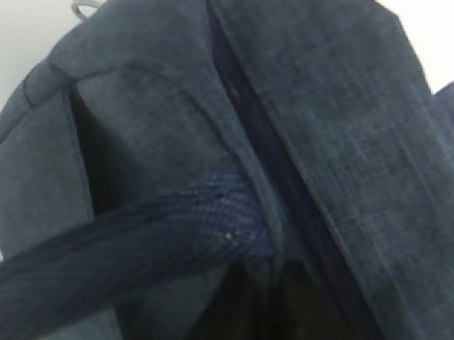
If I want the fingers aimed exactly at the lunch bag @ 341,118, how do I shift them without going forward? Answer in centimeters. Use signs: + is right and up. +1.8, +3.9
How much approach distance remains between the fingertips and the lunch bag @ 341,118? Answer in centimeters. 1.9
